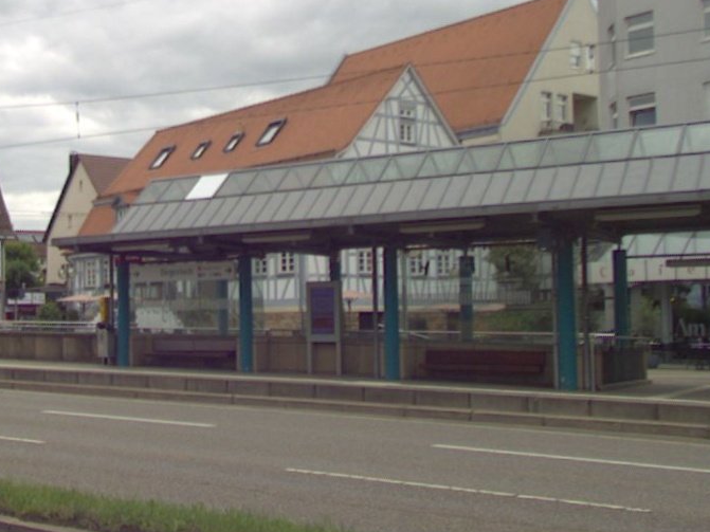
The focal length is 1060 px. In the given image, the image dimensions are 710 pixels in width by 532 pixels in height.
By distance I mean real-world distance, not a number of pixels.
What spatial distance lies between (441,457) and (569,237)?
425 inches

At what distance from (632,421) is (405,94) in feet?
106

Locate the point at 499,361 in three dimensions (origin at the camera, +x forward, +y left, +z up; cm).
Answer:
(2246, -277, -187)

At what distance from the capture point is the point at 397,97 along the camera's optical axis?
45840mm

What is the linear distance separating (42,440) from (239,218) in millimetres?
14164

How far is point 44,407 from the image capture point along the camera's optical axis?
1640 cm

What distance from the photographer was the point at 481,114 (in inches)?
2141

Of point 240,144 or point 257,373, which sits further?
point 240,144

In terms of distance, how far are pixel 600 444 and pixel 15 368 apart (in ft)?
55.4

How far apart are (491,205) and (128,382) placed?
27.5ft

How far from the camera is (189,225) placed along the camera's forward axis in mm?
25599

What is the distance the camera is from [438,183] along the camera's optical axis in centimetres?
2401

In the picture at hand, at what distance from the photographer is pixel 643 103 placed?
44074mm

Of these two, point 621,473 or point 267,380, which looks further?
point 267,380

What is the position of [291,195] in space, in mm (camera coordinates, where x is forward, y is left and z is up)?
(25583, 1554, 1657)

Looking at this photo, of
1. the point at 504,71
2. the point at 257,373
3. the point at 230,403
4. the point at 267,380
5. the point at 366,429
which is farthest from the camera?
the point at 504,71

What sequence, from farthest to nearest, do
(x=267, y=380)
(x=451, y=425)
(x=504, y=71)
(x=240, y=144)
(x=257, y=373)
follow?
(x=504, y=71) → (x=240, y=144) → (x=257, y=373) → (x=267, y=380) → (x=451, y=425)

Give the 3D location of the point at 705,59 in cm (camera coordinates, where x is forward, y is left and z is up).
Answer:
(3964, -1147, 679)

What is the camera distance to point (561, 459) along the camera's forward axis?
1131 cm

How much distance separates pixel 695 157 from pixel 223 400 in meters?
10.4

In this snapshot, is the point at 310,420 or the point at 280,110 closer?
the point at 310,420

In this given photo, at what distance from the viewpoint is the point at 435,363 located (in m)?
23.0

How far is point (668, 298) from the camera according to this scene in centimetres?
4169
